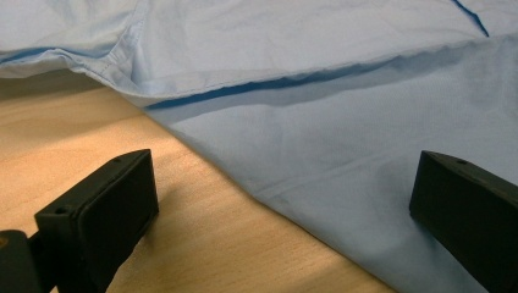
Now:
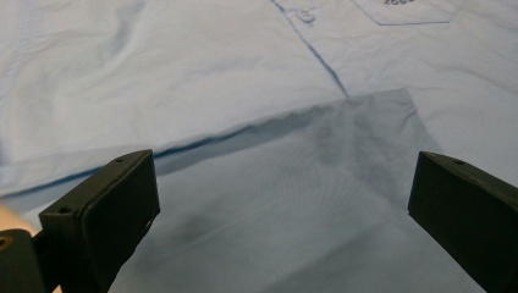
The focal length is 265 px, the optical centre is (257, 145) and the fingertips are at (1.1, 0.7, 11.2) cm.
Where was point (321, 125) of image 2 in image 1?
[474, 63]
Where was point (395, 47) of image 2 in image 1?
out of view
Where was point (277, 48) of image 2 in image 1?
out of view
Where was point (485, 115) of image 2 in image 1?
out of view
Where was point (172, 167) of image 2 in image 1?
[311, 96]
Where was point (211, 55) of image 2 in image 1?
out of view
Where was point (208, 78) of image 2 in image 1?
[337, 15]
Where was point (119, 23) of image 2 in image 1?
out of view
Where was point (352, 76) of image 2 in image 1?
[496, 19]
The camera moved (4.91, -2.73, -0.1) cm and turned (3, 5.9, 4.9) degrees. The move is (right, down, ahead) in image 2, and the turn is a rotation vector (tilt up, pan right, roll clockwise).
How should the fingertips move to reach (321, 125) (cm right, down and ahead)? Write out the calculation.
Match in image 1: (474, 63)
Lens distortion: small
Corrected for the turn = (474, 63) rotated by (-3, -5.9, -4.9) degrees = (423, 68)
Parallax in x = 423 - 321 = 102 px
Pixels from centre = 423 - 257 = 166 px
Depth = (focal length * move right - pixels from centre * move ahead) / parallax = (265 * 4.91 - 166 * (-0.1)) / 102 = (1301.15 - (-16.6)) / 102 = 1317.75 / 102 = 12.9 cm
Right of the camera = (x - centre x) * depth / focal length = (321 - 257) * 12.9 / 265 = 3.1 cm
Down from the camera = (y - centre y) * depth / focal length = (125 - 145) * 12.9 / 265 = -1.0 cm
Offset = (right, down, depth) - fingertips = (3.1, -1.0, 12.9) - (1.1, 0.7, 11.2) = (2.0, -1.7, 1.7) cm
Between the fingers? no
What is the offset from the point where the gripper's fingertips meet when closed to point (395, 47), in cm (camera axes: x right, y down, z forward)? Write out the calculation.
Match in image 1: out of view, so can't triangulate
Estimated depth: about 17.1 cm
Right of the camera: about 8.9 cm
Down from the camera: about -6.5 cm
Offset = (right, down, depth) - fingertips = (8.9, -6.5, 17.1) - (1.1, 0.7, 11.2) = (7.8, -7.2, 5.9) cm
Between the fingers? no
